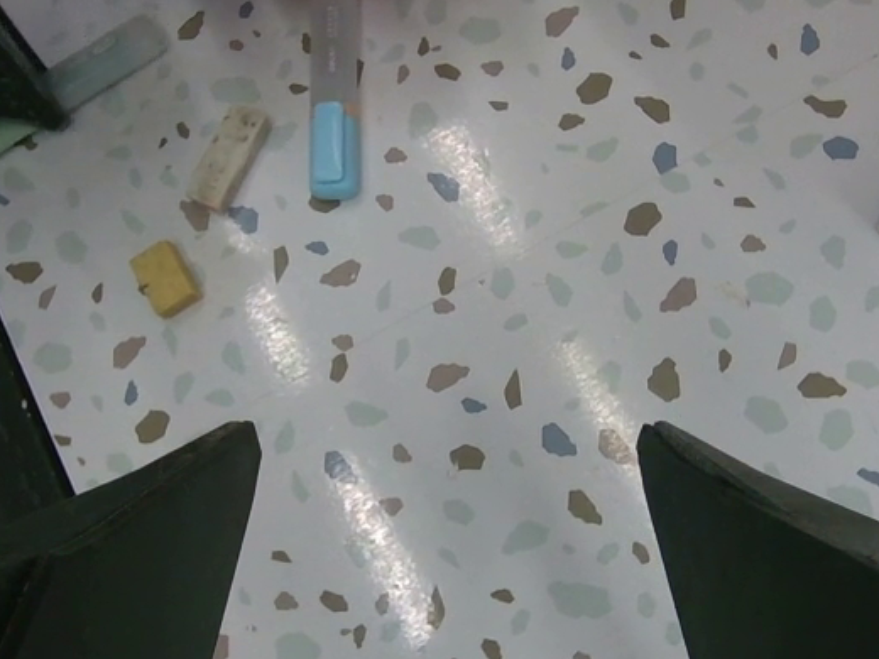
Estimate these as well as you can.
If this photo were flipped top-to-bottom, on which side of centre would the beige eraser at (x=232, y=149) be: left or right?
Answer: left
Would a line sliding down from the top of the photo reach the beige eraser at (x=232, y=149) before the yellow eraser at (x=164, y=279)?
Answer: yes
